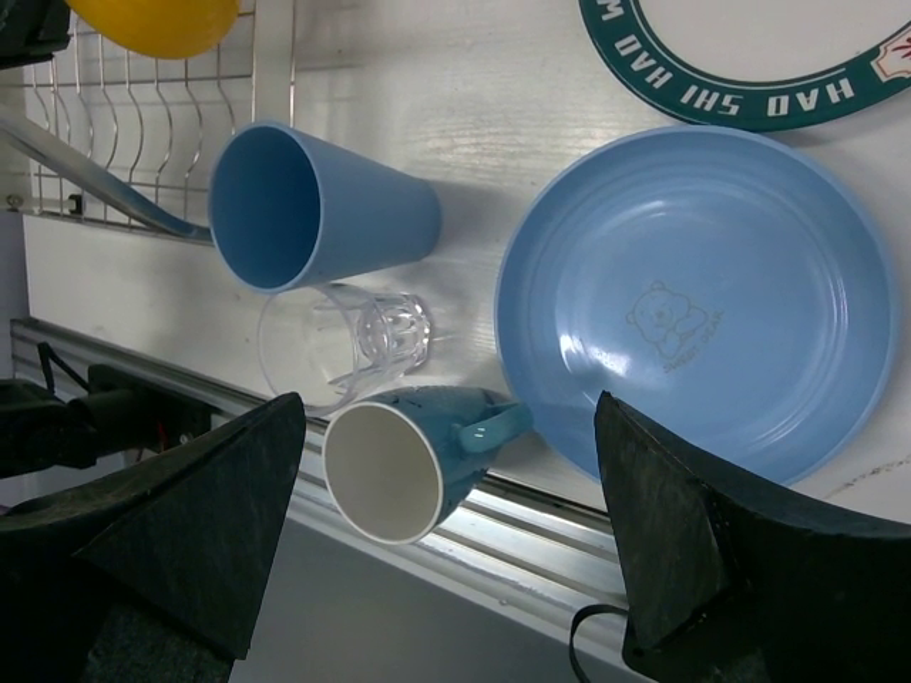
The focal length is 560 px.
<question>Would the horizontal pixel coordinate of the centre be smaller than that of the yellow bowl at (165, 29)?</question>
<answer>No.</answer>
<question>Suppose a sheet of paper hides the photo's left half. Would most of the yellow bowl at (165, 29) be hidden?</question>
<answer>Yes.</answer>
